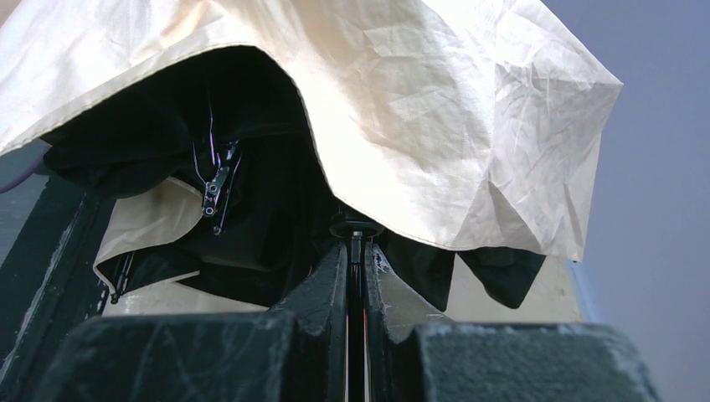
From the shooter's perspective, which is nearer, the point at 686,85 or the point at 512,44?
the point at 512,44

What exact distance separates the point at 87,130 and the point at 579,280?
2.392ft

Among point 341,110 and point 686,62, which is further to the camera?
point 686,62

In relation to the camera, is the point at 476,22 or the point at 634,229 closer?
the point at 476,22

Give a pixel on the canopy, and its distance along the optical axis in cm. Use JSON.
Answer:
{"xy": [419, 109], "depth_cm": 13.2}

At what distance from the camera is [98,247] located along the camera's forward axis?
0.449 m

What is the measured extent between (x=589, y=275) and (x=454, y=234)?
0.622 m

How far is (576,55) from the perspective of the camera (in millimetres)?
173

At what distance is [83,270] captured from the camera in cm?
43.7

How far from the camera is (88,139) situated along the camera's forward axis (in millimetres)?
117

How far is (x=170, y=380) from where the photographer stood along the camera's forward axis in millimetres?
30

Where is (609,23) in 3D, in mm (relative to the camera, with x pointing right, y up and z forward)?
(442, 324, 640)

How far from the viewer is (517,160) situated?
0.155 metres

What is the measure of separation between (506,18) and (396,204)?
0.310ft

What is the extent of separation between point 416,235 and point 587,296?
0.636 m

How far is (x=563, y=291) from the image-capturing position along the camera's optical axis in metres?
0.625

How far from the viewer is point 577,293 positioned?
2.073ft

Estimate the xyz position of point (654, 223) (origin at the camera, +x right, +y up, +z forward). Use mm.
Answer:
(432, -25, 531)
